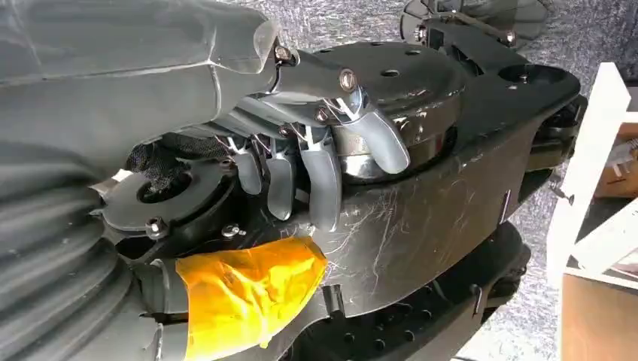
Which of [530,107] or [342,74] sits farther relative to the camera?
[530,107]

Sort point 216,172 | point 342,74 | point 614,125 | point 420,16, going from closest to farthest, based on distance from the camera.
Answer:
point 342,74
point 216,172
point 614,125
point 420,16

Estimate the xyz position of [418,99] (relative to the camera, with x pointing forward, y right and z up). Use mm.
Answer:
(146, 41, 39)

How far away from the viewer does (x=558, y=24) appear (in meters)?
0.480

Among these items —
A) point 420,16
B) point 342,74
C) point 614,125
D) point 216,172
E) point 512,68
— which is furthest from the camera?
point 420,16

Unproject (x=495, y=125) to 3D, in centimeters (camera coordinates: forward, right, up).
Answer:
(19.0, 10.0, 3.5)

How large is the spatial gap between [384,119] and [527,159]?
0.140 metres

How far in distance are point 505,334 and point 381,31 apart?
32.79 inches

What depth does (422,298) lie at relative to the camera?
0.294 meters

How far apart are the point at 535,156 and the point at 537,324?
779 millimetres

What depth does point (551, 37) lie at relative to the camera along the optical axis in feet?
1.617

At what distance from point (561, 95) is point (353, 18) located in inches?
18.09

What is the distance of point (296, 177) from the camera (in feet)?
0.516

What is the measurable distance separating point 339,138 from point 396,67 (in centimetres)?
5.2

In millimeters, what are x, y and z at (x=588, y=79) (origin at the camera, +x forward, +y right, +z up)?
(497, 406, 165)

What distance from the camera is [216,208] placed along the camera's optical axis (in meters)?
0.149

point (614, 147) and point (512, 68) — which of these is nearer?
point (512, 68)

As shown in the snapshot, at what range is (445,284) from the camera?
30.3cm

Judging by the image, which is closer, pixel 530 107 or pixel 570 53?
pixel 530 107

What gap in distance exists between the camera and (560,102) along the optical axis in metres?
0.214

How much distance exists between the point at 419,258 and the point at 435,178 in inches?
2.12

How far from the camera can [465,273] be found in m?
0.311

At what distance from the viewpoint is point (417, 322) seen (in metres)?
0.279
